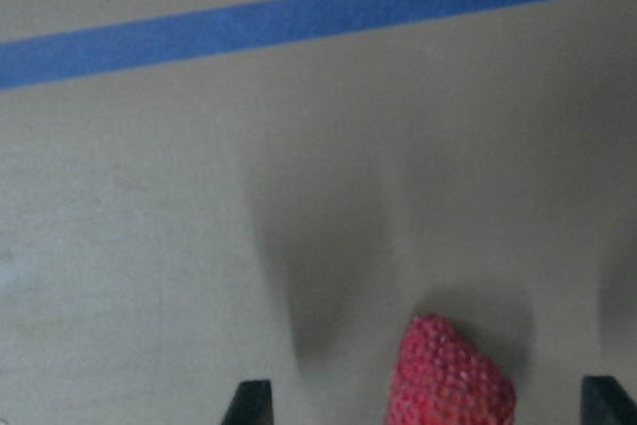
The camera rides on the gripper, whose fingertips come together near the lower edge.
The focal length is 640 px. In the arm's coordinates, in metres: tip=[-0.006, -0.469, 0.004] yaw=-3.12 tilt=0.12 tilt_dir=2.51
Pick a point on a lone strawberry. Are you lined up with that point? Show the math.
Lone strawberry: pixel (452, 399)
Spot straight below the gripper: (424, 405)
Offset right in the image ≈ 0.004 m
Offset up in the image ≈ 0.009 m
Image right, in the arm's axes = (cos(yaw), sin(yaw)) = (cos(-3.12), sin(-3.12)) = (-1.000, -0.022)
Image up, in the arm's axes = (-sin(yaw), cos(yaw)) = (0.022, -1.000)
Move = offset right · image right + offset up · image up = 0.004 · (-1.000, -0.022) + 0.009 · (0.022, -1.000) = (-0.004, -0.009) m
New position = tip + move = (-0.006, -0.469) + (-0.004, -0.009) = (-0.010, -0.478) m
Length of the move = √((-0.004)² + (-0.009)²) = 0.010 m
Lined up (within 0.02 m)? 0.010 < 0.02, so yes
